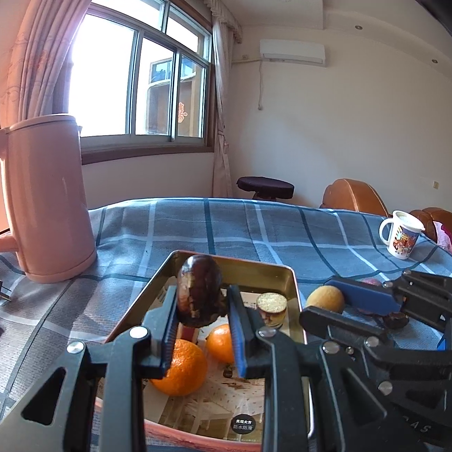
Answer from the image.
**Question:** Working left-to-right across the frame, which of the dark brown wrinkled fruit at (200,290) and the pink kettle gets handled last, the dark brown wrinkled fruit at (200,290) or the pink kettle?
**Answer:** the dark brown wrinkled fruit

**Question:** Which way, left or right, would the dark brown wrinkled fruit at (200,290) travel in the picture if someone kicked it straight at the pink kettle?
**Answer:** left

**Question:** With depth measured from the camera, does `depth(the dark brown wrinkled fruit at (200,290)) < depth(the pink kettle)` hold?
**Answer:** yes

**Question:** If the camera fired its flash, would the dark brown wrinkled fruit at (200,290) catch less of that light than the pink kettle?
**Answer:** no

